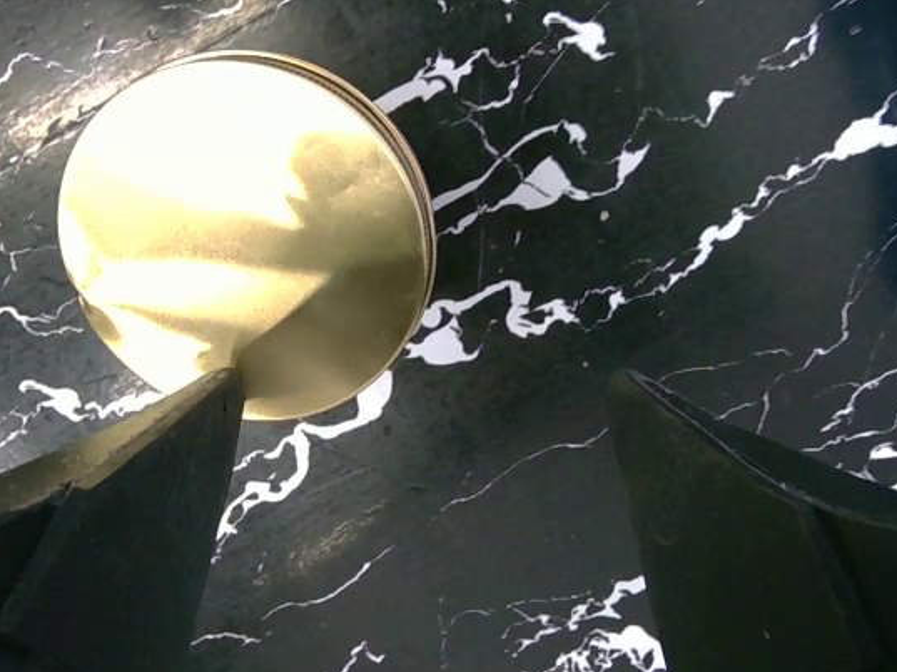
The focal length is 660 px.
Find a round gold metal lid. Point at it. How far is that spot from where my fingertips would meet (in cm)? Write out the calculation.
Where the fingertips would meet: at (423, 383), depth ≈ 14.9 cm
Round gold metal lid: at (244, 216), depth ≈ 13.9 cm
Forward = object depth - fingertip depth = 13.9 - 14.9 = -1.0 cm
Right of the fingertips ≈ -3.8 cm
Down from the fingertips ≈ -3.7 cm
Total distance = √(forward² + right² + down²) = √((-1.0)² + (-3.8)² + (-3.7)²) = 5.4 cm
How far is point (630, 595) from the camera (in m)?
0.24
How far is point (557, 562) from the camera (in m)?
0.23
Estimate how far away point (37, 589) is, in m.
0.07
